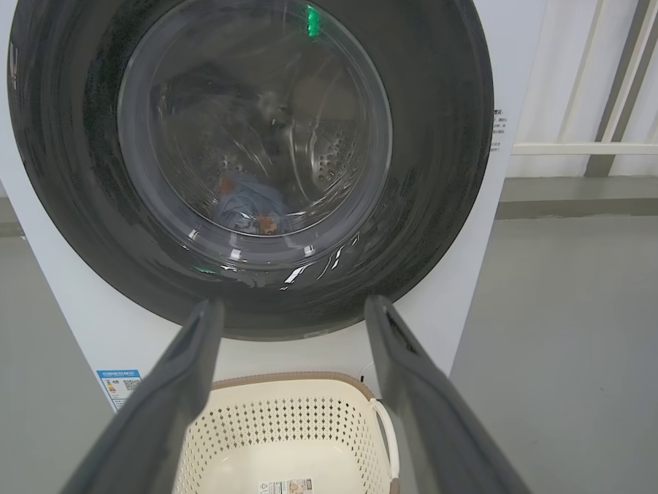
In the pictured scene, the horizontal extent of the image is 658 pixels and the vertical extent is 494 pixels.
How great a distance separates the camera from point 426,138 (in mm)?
356

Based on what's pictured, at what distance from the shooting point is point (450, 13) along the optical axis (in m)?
0.293

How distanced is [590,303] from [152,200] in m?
0.984

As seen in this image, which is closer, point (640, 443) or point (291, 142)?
point (291, 142)

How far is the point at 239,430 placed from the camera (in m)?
0.533

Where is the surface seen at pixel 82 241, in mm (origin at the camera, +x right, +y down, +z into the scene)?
(-267, -6, 363)

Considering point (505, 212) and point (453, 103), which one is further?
point (505, 212)

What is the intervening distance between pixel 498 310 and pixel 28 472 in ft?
3.099

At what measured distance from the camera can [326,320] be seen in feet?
1.457

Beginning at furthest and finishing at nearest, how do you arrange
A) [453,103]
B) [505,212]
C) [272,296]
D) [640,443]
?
[505,212]
[640,443]
[272,296]
[453,103]

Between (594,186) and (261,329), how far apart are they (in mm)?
1482

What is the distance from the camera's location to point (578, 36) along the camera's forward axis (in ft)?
3.784

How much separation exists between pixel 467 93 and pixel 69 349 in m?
0.839

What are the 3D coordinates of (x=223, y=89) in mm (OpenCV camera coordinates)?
(-114, -171, 375)

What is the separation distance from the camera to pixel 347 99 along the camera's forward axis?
38.0 cm

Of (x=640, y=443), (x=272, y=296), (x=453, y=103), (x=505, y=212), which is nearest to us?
(x=453, y=103)

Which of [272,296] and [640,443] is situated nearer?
[272,296]

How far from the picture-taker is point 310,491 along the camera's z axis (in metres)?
0.494

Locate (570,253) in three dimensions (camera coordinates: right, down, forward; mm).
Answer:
(717, 19, 1088)

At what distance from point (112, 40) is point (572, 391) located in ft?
2.815

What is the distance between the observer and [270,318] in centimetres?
43.9

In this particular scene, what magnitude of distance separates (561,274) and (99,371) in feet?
3.588

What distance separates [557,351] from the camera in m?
0.742
